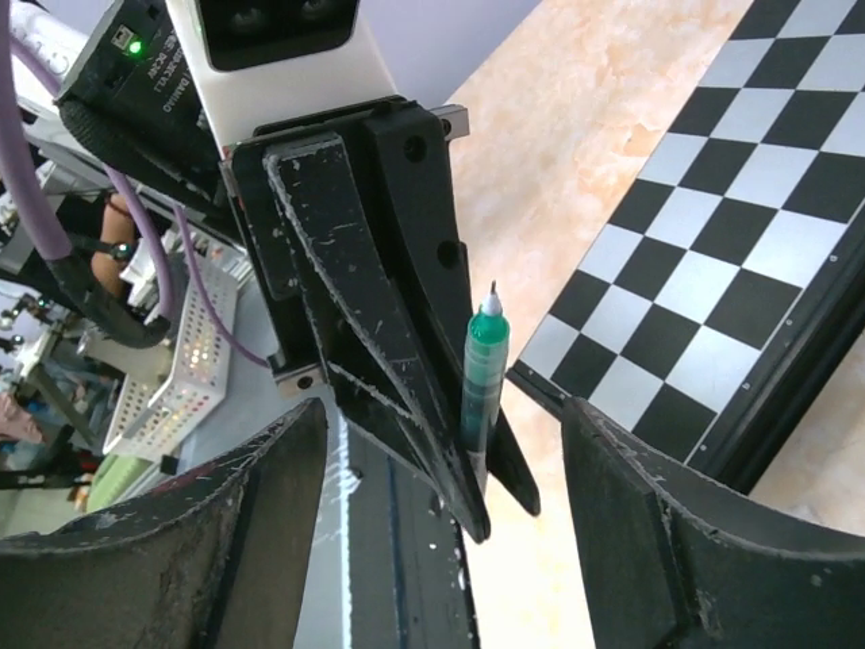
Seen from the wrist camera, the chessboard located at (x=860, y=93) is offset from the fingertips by 0.208 m to the right.
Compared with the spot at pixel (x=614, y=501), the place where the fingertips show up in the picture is higher.
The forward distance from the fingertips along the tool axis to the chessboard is 0.200 m.
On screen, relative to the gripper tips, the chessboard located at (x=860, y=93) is higher.
